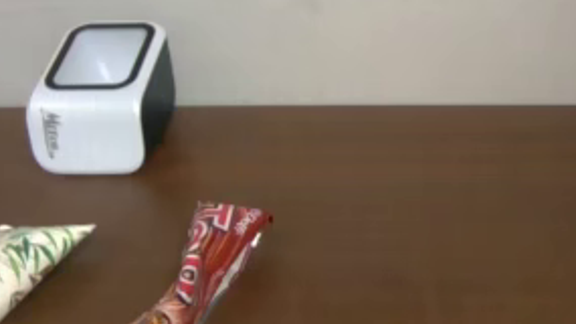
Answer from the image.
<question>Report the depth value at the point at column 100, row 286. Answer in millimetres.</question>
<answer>423</answer>
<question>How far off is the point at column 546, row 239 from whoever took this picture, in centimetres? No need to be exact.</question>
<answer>42</answer>
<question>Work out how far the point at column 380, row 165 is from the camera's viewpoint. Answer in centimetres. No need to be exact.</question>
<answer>53</answer>
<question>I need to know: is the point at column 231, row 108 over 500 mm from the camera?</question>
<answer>Yes</answer>
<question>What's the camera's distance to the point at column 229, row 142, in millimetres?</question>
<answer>591</answer>
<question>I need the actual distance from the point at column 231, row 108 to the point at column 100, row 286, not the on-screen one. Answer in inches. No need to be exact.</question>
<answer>11</answer>
